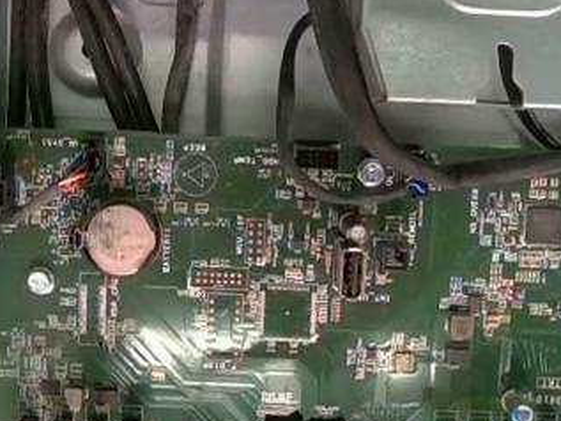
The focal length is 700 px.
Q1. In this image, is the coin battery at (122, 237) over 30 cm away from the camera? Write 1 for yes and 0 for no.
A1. 0

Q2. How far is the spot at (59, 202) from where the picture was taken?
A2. 20.2 cm

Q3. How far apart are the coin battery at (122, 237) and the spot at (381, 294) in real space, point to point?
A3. 7.7 cm

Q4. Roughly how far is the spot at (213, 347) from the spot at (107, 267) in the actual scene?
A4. 3.9 cm

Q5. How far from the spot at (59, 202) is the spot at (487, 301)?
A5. 12.9 cm

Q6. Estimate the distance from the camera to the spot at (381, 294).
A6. 20.8 cm

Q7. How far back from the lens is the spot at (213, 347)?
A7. 20.9 cm

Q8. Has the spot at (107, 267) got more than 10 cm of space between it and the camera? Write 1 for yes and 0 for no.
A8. 1

